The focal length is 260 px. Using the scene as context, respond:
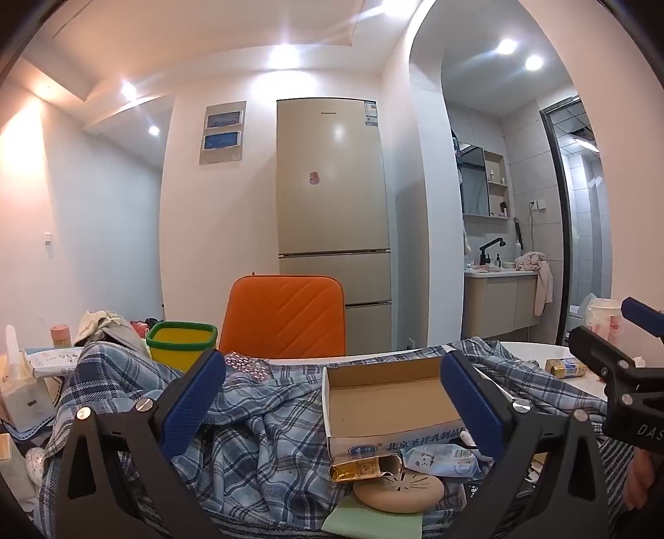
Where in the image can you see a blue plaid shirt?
(266, 431)

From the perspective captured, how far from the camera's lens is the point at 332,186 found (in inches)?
44.81

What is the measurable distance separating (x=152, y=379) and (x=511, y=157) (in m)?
2.714

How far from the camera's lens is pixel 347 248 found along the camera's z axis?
1170 millimetres

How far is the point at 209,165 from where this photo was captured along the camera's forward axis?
1519 millimetres

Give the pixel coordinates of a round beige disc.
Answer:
(399, 491)

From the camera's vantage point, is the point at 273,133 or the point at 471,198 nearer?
the point at 273,133

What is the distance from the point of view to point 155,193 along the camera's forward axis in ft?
9.103

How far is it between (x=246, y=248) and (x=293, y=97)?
118.0cm

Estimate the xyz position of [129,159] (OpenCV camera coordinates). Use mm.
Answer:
(-2500, -1455, 2177)

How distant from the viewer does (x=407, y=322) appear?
1.624m

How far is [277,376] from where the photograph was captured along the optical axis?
1.470 feet

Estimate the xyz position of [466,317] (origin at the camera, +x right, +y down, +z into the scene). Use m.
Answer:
(0.875, 0.264, 1.461)

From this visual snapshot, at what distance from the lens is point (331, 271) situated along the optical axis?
1.169m

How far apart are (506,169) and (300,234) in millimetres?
1992

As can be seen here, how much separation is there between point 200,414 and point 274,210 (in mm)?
1634

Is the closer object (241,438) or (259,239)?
(241,438)

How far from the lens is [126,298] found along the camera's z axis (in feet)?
7.676

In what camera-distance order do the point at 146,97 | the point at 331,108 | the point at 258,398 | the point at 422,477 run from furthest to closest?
the point at 146,97 → the point at 331,108 → the point at 258,398 → the point at 422,477
